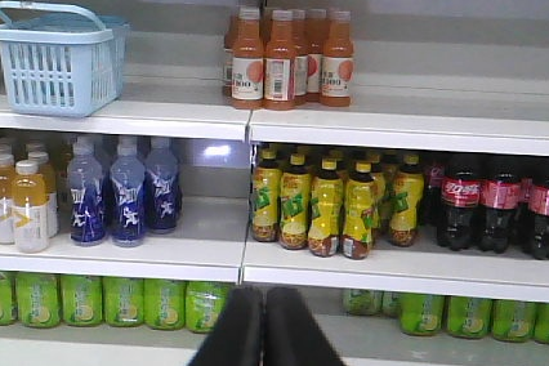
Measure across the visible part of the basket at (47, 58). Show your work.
Real size: about 23.5 cm
Endpoints: (0, 56), (121, 63)
Size in pixels = sqrt((121 - 0)^2 + (63 - 56)^2) = 121 px
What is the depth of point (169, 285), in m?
1.474
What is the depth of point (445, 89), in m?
1.491
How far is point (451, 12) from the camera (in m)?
1.439
